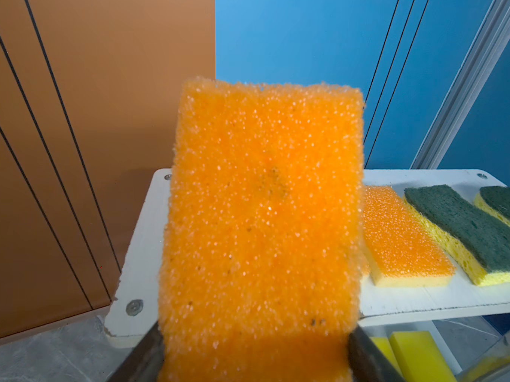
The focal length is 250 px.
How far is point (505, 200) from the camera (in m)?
0.293
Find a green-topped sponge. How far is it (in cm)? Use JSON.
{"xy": [495, 254], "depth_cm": 22.9}
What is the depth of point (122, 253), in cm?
49.7
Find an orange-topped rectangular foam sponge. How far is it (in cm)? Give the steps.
Location: (260, 271)
Edges: (164, 242), (360, 251)
Apparent size = √((360 − 164)² + (251 − 242)²) = 196 px
Real size ≈ 6.5 cm
Depth = focal length × real size ÷ apparent size = 250 × 6.5 ÷ 196 = 8.3 cm
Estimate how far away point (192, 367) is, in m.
0.075
